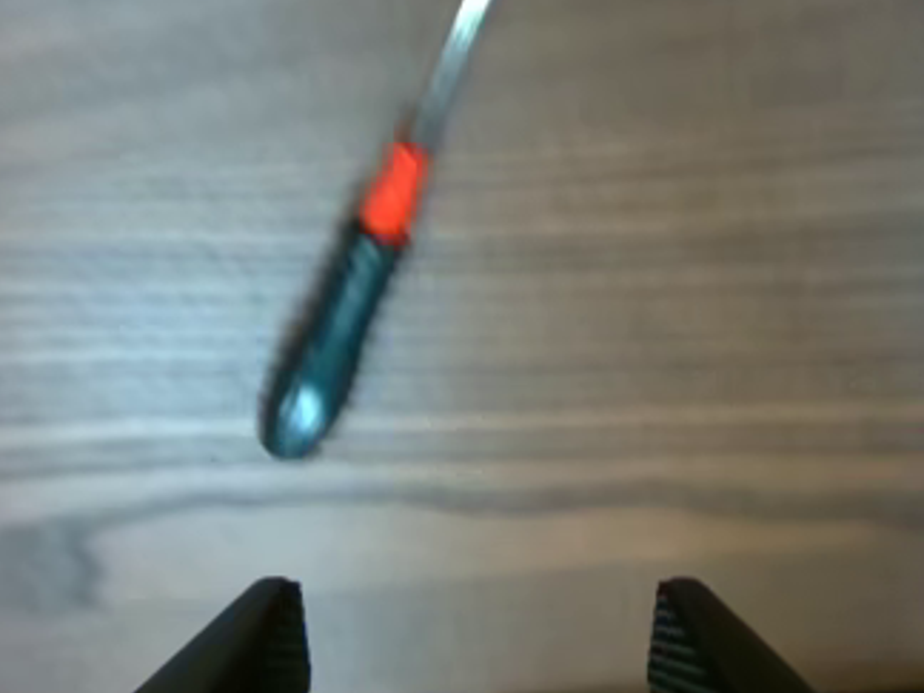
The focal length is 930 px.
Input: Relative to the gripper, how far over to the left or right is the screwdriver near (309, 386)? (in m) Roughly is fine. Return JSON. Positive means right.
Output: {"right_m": -0.05}
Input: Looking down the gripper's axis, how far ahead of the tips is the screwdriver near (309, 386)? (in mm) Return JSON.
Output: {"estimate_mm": 138}
